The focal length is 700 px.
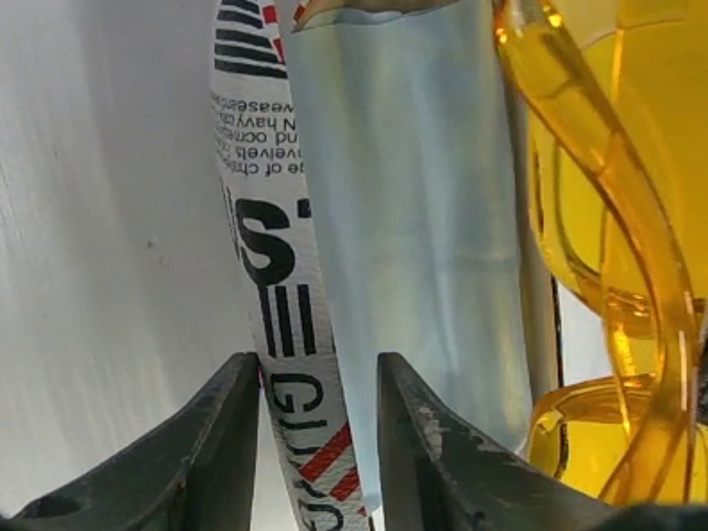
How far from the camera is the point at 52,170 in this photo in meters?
0.16

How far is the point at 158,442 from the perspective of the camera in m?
0.09

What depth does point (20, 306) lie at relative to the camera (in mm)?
167

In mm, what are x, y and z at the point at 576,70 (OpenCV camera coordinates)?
(31, -27, 99)

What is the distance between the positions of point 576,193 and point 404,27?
6.9cm

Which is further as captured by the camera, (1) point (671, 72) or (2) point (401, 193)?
(2) point (401, 193)

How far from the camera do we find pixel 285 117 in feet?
0.39

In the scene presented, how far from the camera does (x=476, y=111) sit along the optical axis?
6.70 inches

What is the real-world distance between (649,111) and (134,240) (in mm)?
124

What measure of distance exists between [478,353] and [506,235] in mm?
34

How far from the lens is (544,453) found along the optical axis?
0.15 metres

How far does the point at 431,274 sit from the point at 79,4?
0.353ft

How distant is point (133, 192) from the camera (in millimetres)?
172

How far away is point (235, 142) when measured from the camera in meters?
0.12

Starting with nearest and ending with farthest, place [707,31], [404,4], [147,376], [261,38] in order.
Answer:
[707,31] < [261,38] < [404,4] < [147,376]

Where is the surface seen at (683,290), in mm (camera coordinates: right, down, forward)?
(50, 4, 108)

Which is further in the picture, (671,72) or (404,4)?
(404,4)

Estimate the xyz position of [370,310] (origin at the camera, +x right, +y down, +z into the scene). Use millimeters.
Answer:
(4, 12, 184)

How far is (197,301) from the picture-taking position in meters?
0.19

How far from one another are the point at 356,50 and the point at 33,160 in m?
0.08

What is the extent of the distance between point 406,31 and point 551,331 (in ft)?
0.30

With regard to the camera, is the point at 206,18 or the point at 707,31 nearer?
the point at 707,31

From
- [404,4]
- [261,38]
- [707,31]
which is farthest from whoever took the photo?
[404,4]
